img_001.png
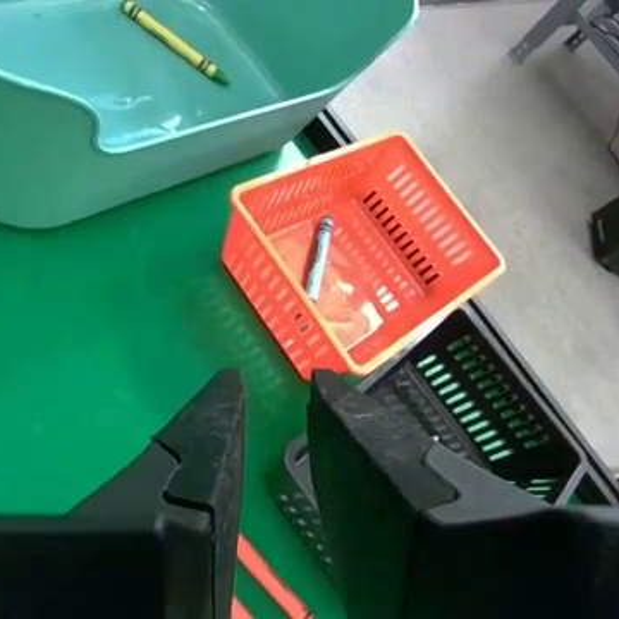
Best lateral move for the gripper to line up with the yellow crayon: left.
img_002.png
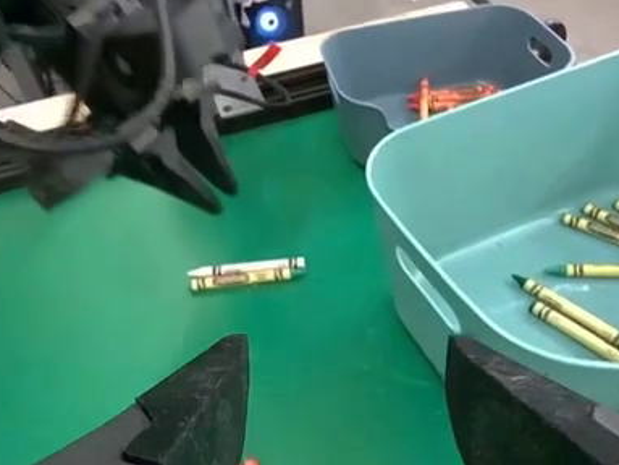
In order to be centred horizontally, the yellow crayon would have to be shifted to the left.
